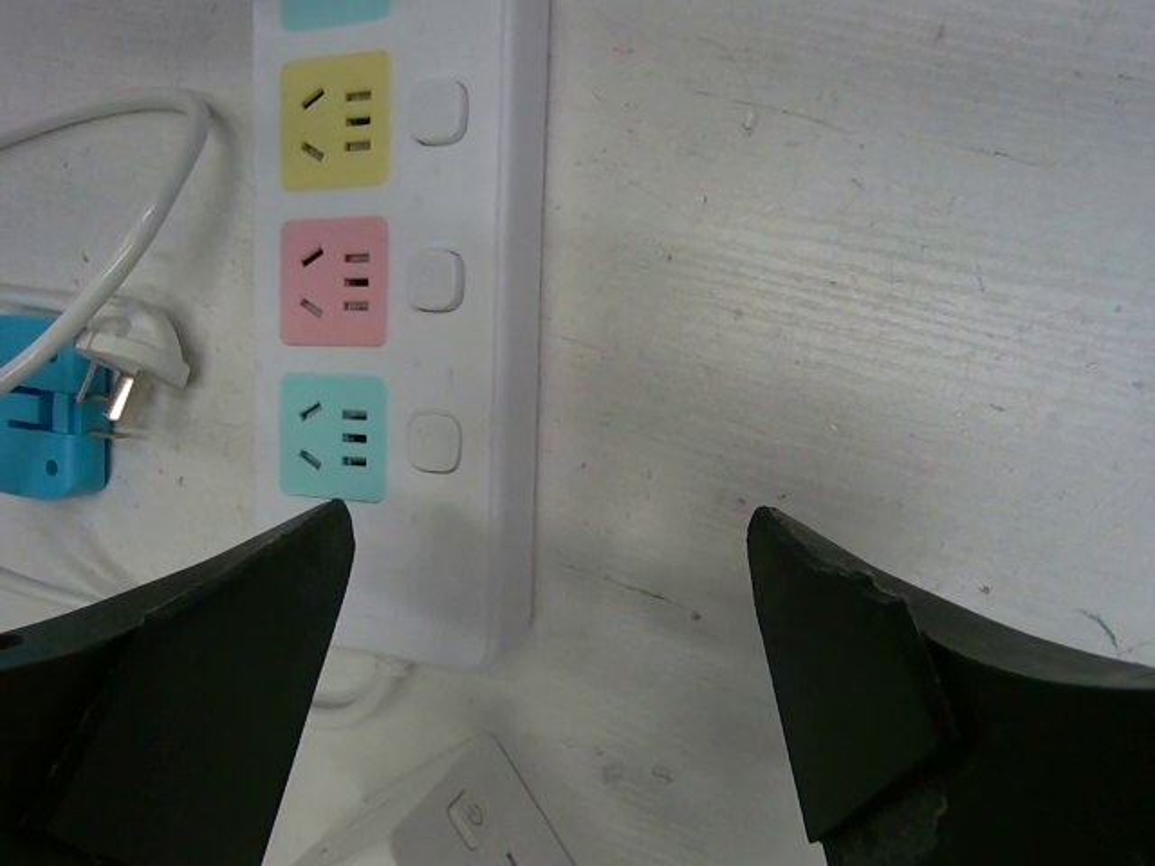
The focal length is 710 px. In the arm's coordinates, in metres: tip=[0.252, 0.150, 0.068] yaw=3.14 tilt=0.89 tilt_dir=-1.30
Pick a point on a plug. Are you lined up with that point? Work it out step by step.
Plug: pixel (130, 338)
Spot straight below the gripper: (616, 495)
Offset right in the image ≈ -0.152 m
Offset up in the image ≈ 0.047 m
Image right, in the arm's axes = (cos(yaw), sin(yaw)) = (cos(3.14), sin(3.14)) = (-1.000, 0.002)
Image up, in the arm's axes = (-sin(yaw), cos(yaw)) = (-0.002, -1.000)
Move = offset right × image right + offset up × image up = -0.152 × (-1.000, 0.002) + 0.047 × (-0.002, -1.000) = (0.152, -0.047) m
Goal = tip + move = (0.252, 0.150) + (0.152, -0.047) = (0.404, 0.103) m
Distance to move = √(0.152² + (-0.047)²) = 0.159 m
Lined up (within 0.02 m)? 0.159 ≥ 0.02, so no
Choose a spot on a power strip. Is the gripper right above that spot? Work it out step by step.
Power strip: pixel (403, 107)
Spot straight below the gripper: (616, 495)
Offset right in the image ≈ -0.047 m
Offset up in the image ≈ 0.101 m
Image right, in the arm's axes = (cos(yaw), sin(yaw)) = (cos(3.14), sin(3.14)) = (-1.000, 0.002)
Image up, in the arm's axes = (-sin(yaw), cos(yaw)) = (-0.002, -1.000)
Move = offset right × image right + offset up × image up = -0.047 × (-1.000, 0.002) + 0.101 × (-0.002, -1.000) = (0.047, -0.101) m
Goal = tip + move = (0.252, 0.150) + (0.047, -0.101) = (0.299, 0.049) m
Distance to move = √(0.047² + (-0.101)²) = 0.111 m
Lined up (within 0.02 m)? 0.111 ≥ 0.02, so no
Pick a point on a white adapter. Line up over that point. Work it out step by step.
White adapter: pixel (462, 810)
Spot straight below the gripper: (616, 495)
Offset right in the image ≈ -0.034 m
Offset up in the image ≈ -0.082 m
Image right, in the arm's axes = (cos(yaw), sin(yaw)) = (cos(3.14), sin(3.14)) = (-1.000, 0.002)
Image up, in the arm's axes = (-sin(yaw), cos(yaw)) = (-0.002, -1.000)
Move = offset right × image right + offset up × image up = -0.034 × (-1.000, 0.002) + (-0.082) × (-0.002, -1.000) = (0.034, 0.082) m
Goal = tip + move = (0.252, 0.150) + (0.034, 0.082) = (0.286, 0.232) m
Distance to move = √(0.034² + 0.082²) = 0.089 m
Lined up before the move (within 0.02 m)? 0.089 ≥ 0.02, so no
